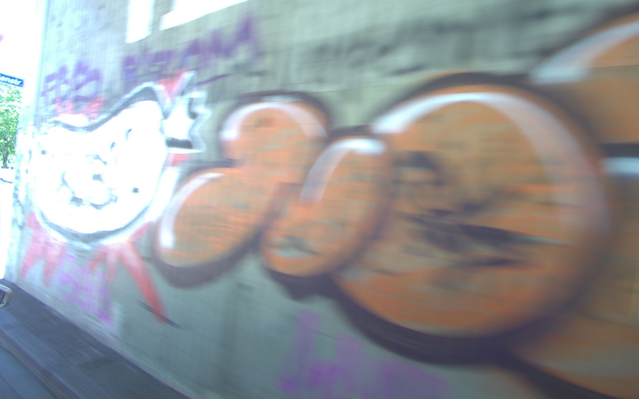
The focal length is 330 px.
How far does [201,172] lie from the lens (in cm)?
231

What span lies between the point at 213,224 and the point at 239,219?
0.76 feet

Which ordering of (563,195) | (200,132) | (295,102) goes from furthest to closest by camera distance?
(200,132), (295,102), (563,195)

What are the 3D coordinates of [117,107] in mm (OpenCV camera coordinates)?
(-1845, -877, 2974)

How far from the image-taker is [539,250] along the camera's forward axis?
119cm

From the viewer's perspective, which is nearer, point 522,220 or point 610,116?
point 610,116

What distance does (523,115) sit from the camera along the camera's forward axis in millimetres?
1340

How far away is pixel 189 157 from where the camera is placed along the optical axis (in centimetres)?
242

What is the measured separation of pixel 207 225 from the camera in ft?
7.36

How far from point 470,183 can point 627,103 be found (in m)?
0.58

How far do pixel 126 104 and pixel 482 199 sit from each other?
9.59 feet

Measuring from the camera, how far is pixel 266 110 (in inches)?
80.3

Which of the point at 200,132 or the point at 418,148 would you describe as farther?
the point at 200,132

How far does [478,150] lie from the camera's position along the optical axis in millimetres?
1417

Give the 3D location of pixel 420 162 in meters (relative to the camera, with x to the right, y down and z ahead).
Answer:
(0.43, -0.19, 1.43)

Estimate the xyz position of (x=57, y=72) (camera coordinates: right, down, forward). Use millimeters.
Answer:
(-2958, -1469, 3687)

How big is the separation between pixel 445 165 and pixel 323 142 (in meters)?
0.67

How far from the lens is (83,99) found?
10.9ft

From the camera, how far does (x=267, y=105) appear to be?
204 cm

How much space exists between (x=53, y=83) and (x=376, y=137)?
13.4ft

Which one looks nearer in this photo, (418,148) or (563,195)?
(563,195)

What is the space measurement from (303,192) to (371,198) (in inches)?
18.9

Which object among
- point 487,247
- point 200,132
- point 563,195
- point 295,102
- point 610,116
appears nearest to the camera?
point 610,116
